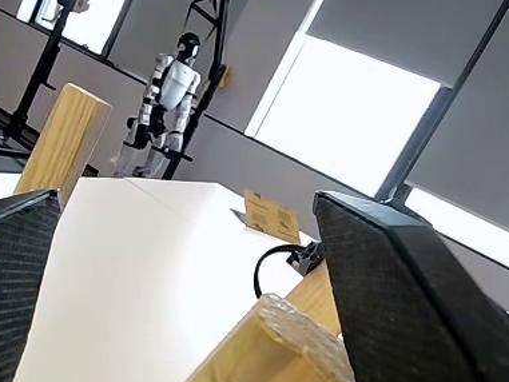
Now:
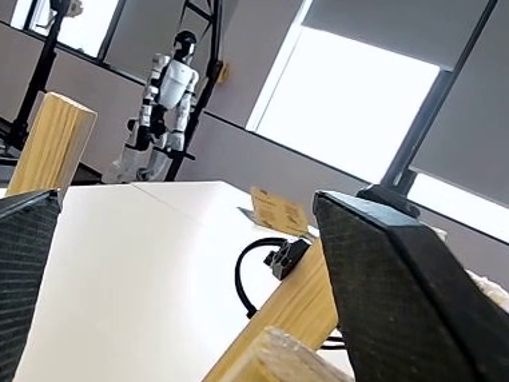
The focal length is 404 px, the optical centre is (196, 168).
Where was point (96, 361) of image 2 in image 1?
[82, 347]
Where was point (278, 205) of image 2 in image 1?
[271, 209]
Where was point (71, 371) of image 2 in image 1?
[56, 355]
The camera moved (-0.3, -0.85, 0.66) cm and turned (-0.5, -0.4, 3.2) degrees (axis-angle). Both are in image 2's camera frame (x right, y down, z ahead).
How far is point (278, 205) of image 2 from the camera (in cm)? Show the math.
In image 1: (271, 209)
Lens distortion: small
With the camera's turn undone = (271, 209) rotated by (0.5, 0.4, -3.2) degrees = (276, 201)
Parallax in y = 201 - 205 = -4 px, too small to triangulate
Depth by eye ~ 124.6 cm
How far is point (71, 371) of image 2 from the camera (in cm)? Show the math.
In image 1: (56, 355)
Lens distortion: small
With the camera's turn undone = (56, 355) rotated by (0.5, 0.4, -3.2) degrees = (70, 358)
Parallax in y = 358 - 371 = -13 px
Pixels from centre = 358 - 168 = 190 px
Depth = (focal length * move down - pixels from centre * move ahead) / parallax = (404 * (-0.85) - 190 * 0.66) / (-13) = (-343.4 - 125.4) / (-13) = -468.8 / (-13) = 36.1 cm
